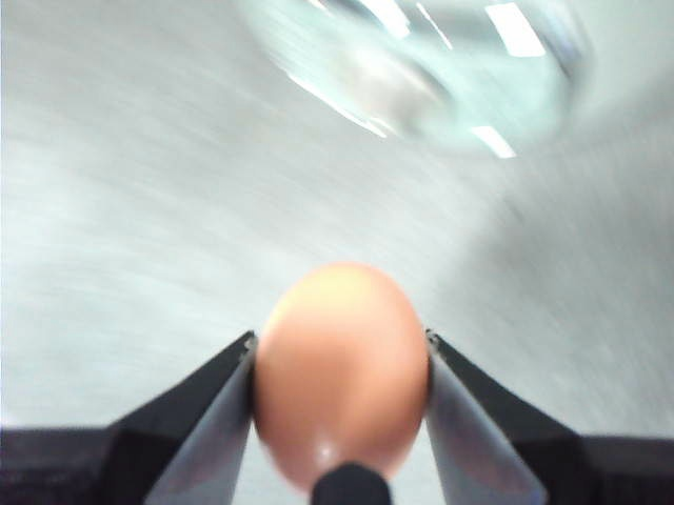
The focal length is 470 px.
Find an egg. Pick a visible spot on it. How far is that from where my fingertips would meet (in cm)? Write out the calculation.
Where the fingertips would meet: at (344, 342), depth ≈ 13.4 cm
Egg: at (340, 378), depth ≈ 9.8 cm
Forward = object depth - fingertip depth = 9.8 - 13.4 = -3.6 cm
Right of the fingertips ≈ -0.1 cm
Down from the fingertips ≈ 0.0 cm
Total distance = √(forward² + right² + down²) = √((-3.6)² + (-0.1)² + 0.0²) = 3.6 cm
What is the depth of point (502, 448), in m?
0.082
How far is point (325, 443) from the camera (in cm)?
9.4
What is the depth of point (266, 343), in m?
0.111
